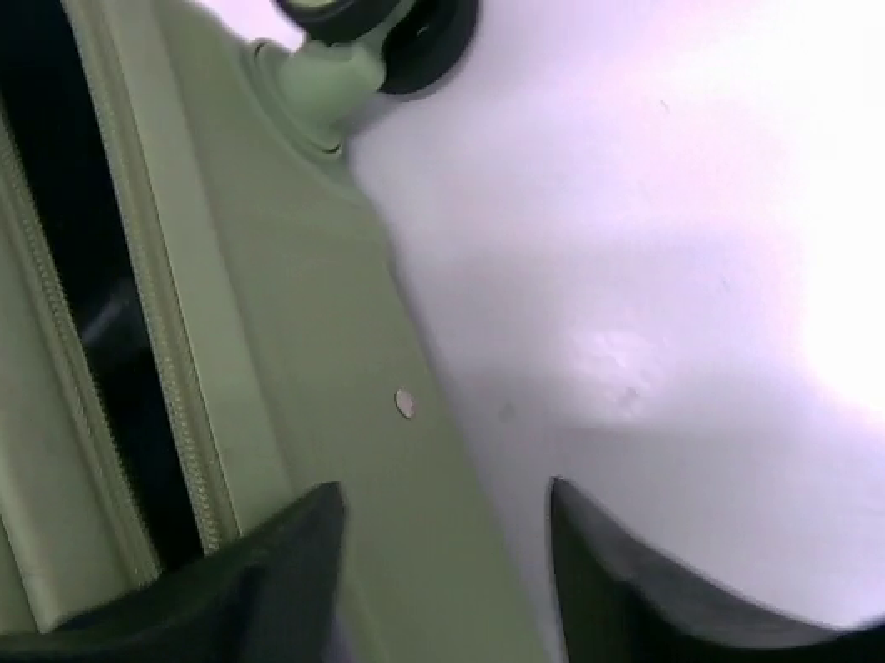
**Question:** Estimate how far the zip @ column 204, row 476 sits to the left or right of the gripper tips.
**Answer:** Left by 4.3cm

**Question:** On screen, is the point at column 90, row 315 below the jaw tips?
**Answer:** No

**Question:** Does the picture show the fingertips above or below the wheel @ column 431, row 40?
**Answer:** Below

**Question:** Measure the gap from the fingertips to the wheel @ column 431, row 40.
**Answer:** 18.5cm

